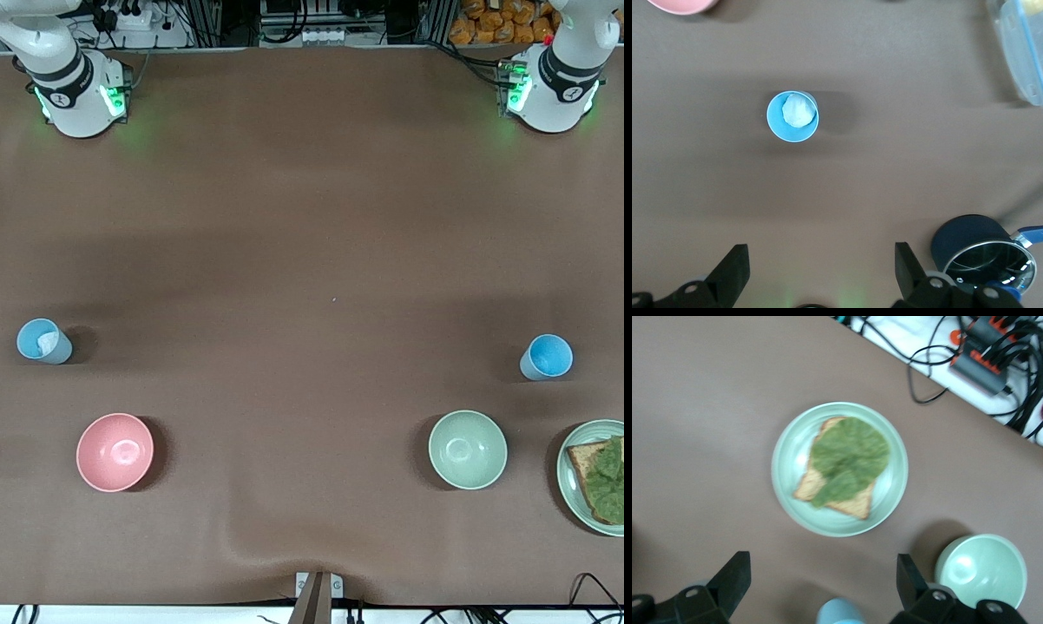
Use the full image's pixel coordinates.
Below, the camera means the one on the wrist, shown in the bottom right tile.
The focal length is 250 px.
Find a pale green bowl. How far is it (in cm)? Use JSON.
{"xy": [981, 570], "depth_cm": 40.5}
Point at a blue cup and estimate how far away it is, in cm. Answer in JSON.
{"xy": [841, 612], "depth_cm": 33.9}
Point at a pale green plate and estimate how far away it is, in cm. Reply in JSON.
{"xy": [890, 490], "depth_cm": 39.2}
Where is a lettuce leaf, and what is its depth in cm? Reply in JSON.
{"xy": [849, 460], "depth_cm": 36.7}
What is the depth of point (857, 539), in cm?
39.8
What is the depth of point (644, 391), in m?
0.361
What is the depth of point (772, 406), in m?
0.382
